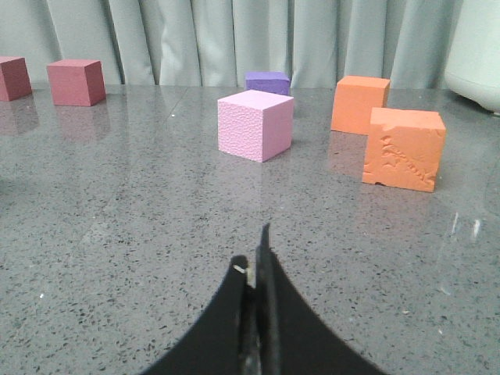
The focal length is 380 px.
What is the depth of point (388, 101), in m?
0.656
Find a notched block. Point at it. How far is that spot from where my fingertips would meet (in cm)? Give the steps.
Where the fingertips would meet: pixel (257, 284), depth ≈ 11.7 cm
Notched block: pixel (405, 144), depth ≈ 34.3 cm
Forward = object depth - fingertip depth = 34.3 - 11.7 = 22.6 cm
Right of the fingertips ≈ 13.7 cm
Down from the fingertips ≈ -6.2 cm
Straight-line distance = √(forward² + right² + down²) = √(22.6² + 13.7² + (-6.2)²) = 27.1 cm
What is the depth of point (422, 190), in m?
0.355
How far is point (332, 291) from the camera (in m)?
0.236
